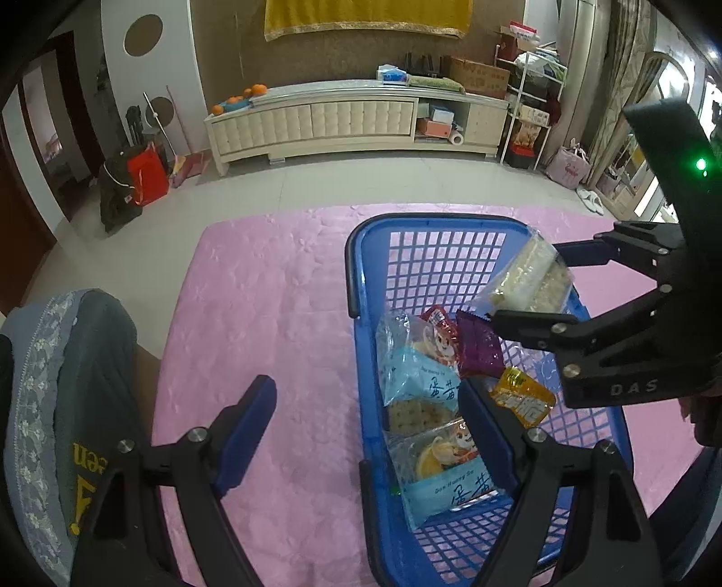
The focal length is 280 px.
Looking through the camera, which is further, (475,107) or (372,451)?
(475,107)

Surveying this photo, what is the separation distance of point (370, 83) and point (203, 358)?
151.5cm

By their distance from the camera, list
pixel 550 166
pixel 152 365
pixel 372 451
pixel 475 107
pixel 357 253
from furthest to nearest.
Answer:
pixel 550 166 > pixel 475 107 > pixel 152 365 > pixel 357 253 > pixel 372 451

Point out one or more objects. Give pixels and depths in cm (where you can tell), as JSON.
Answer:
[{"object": "long cream cabinet", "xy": [352, 121], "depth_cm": 119.0}, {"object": "yellow pack", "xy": [523, 397], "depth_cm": 20.1}, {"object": "pink cloth", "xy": [271, 280], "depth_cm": 32.6}, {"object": "grey-blue cushioned seat", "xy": [67, 361]}, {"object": "blue plastic basket", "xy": [361, 253], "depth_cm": 18.5}, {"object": "purple pack", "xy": [479, 347], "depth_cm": 23.6}]

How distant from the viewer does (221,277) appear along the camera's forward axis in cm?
32.8

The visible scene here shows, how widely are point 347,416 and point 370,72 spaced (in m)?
1.751

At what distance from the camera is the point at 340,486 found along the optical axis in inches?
7.75

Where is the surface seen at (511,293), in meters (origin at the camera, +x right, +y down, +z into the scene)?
(0.082, -0.006, 0.138)

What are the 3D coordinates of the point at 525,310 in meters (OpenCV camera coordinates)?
(0.091, 0.004, 0.138)

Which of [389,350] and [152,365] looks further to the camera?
[152,365]

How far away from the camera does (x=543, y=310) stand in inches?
5.56

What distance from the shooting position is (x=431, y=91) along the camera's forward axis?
1.070m

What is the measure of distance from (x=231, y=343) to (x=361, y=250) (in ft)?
0.612

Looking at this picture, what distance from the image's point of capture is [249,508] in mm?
178

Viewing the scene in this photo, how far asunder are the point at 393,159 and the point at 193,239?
107.6 centimetres

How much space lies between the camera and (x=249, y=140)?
116.4cm

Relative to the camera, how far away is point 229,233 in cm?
37.9

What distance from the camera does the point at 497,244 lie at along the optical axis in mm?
228
